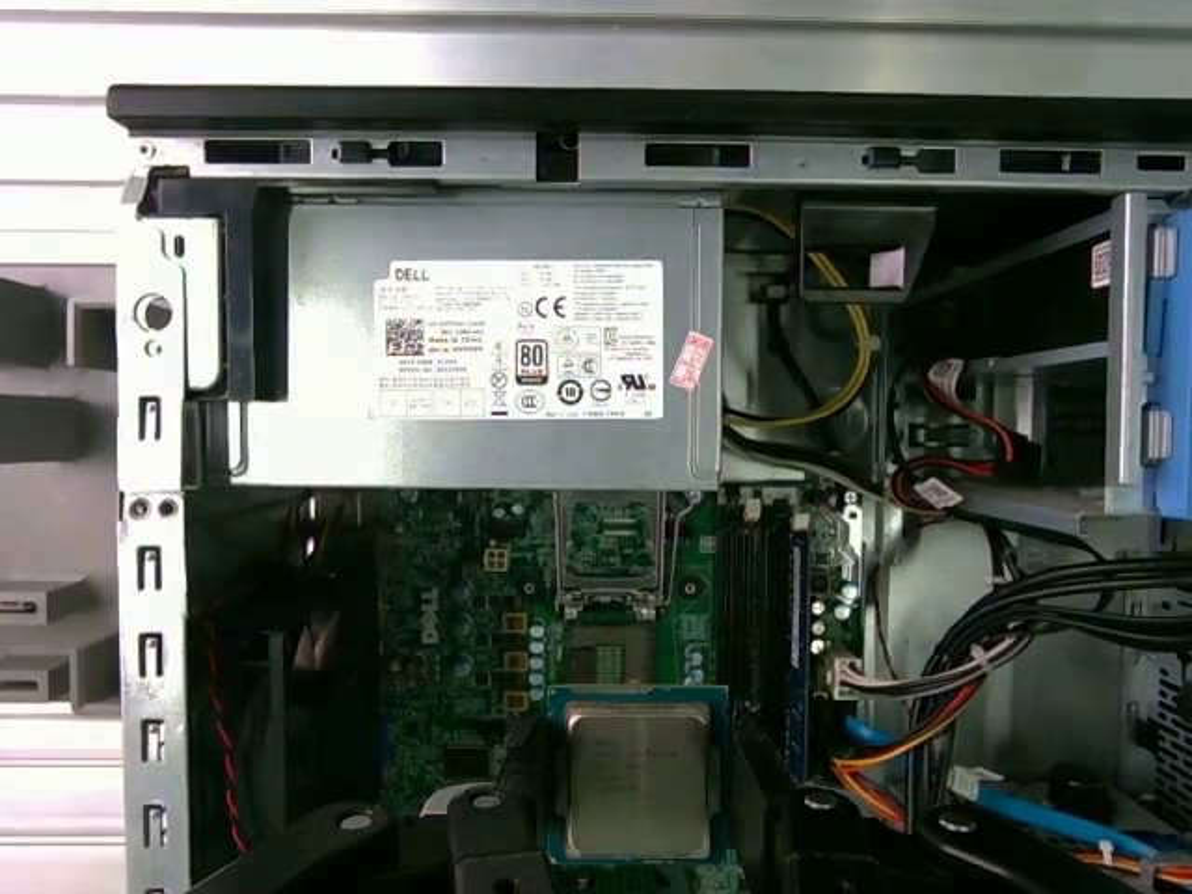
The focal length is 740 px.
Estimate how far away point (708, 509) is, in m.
0.344
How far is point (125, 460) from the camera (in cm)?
18.4
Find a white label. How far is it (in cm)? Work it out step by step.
Position in the image: (481, 339)
Endpoints: (377, 340), (662, 340)
Apparent size = 662 - 377 = 285 px
True size ~ 7.7 cm
Distance from the camera = focal length * true size / apparent size = 740 * 7.7 / 285 = 20.0 cm
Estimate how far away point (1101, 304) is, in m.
0.209
